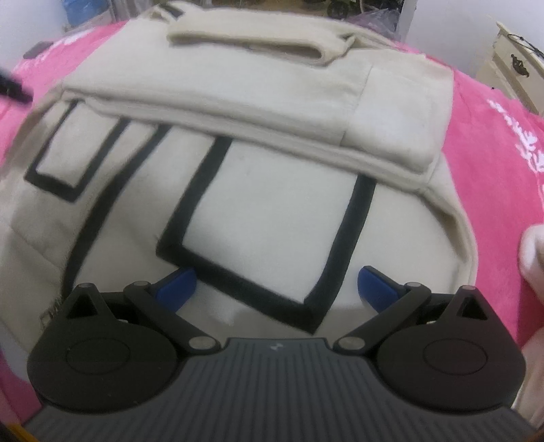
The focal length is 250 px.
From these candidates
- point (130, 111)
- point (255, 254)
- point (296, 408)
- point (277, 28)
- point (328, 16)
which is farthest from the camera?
point (328, 16)

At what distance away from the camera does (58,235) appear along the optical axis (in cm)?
14.7

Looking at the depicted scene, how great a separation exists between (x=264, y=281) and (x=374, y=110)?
0.517 ft

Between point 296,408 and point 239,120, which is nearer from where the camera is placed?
point 296,408

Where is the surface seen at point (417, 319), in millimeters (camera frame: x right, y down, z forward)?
(50, 38, 74)

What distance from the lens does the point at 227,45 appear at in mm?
245

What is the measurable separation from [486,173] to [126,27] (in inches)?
21.43

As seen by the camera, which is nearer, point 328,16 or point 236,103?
point 236,103

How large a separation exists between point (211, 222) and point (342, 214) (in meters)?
0.086

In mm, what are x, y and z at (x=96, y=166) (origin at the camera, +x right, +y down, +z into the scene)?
(-155, -38, 178)

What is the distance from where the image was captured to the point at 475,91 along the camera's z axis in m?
0.251

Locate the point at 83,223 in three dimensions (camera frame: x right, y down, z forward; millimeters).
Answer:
(-146, 10, 152)

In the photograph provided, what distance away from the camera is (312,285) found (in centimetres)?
14.7

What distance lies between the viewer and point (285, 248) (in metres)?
0.157

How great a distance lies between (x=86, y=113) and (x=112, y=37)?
7.51 inches

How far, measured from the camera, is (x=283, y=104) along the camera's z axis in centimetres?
18.0

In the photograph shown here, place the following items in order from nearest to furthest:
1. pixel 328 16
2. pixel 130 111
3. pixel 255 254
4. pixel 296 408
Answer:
1. pixel 296 408
2. pixel 255 254
3. pixel 130 111
4. pixel 328 16

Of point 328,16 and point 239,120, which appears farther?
point 328,16

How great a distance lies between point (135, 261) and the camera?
15.0 centimetres

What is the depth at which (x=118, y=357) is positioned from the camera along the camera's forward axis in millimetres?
44

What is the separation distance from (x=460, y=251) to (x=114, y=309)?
201mm

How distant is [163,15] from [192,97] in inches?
10.14

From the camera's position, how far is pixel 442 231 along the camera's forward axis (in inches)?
6.21
